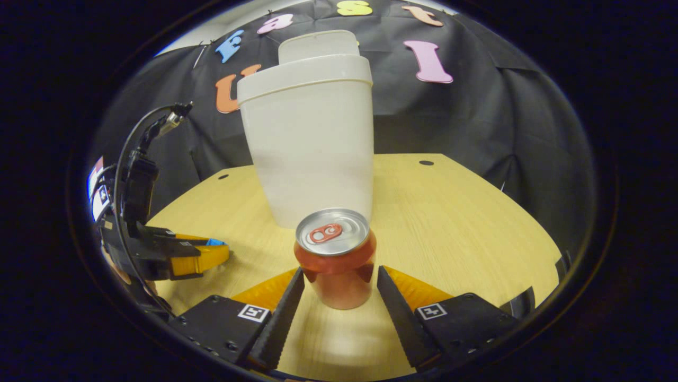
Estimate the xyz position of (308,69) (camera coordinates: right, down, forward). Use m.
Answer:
(-0.042, -0.181, 0.152)

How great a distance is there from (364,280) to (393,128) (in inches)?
26.37

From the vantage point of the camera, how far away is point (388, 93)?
54.8 centimetres

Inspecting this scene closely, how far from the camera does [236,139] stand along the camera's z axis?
725mm

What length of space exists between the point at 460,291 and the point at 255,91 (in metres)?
0.413

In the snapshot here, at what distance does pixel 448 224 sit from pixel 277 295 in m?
0.295

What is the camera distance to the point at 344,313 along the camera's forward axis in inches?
5.85

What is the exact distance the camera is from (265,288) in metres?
0.100

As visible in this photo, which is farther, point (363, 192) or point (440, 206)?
point (440, 206)

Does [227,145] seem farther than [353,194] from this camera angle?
Yes

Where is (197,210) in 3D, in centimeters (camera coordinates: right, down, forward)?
(-46.2, 5.3, 39.1)

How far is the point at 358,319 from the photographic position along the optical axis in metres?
0.139

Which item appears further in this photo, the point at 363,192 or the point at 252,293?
the point at 363,192

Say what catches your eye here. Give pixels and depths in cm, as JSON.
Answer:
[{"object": "pop can", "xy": [335, 259], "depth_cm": 10.2}]

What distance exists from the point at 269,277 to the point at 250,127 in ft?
0.823

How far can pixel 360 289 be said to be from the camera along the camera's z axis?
12.8 centimetres

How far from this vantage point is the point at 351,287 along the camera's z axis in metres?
0.119

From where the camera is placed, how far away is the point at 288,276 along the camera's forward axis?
125 mm
